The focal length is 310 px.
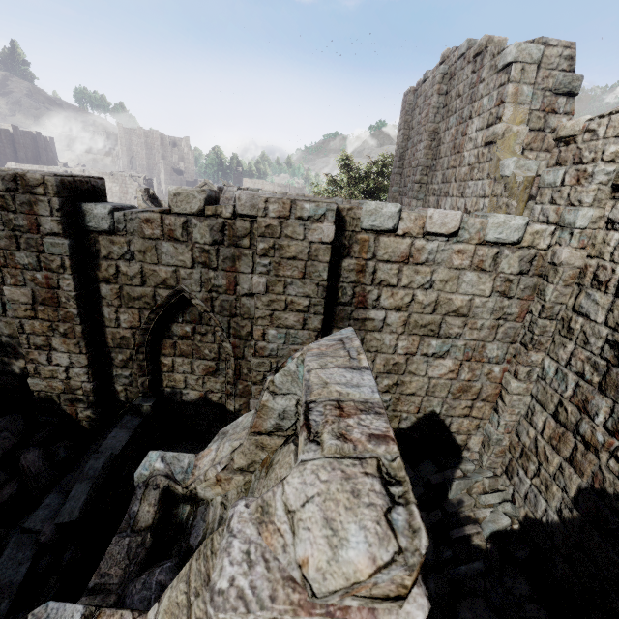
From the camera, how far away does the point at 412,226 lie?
553 cm

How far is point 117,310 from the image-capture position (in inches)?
246

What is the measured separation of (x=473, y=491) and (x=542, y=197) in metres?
6.19

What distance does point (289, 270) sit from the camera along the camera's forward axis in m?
5.50

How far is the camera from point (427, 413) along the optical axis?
6938 millimetres

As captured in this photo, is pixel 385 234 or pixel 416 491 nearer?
pixel 385 234

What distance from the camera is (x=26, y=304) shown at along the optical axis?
5.84 m

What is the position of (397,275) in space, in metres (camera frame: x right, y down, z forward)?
(1.65, -0.65, 5.84)

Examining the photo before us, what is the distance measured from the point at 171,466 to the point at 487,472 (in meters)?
7.37

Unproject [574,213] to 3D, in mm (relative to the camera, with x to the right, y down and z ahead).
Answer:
(4430, -1612, 5184)

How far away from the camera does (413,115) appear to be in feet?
54.2

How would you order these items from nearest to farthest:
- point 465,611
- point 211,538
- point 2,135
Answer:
point 211,538 → point 465,611 → point 2,135

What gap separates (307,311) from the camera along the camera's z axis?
5.76 meters

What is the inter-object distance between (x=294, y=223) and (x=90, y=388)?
5.45m

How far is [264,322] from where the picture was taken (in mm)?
5859

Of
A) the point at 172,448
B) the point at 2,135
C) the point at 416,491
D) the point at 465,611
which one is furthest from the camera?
the point at 2,135

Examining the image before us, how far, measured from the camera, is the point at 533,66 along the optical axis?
8031 millimetres

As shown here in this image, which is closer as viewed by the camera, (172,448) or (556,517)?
(556,517)

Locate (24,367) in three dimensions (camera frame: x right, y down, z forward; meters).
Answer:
(-6.21, 1.25, 6.75)

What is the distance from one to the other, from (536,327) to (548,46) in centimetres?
770

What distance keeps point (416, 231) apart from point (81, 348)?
6.84 m

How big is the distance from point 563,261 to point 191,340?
286 inches

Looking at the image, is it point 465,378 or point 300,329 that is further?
point 465,378
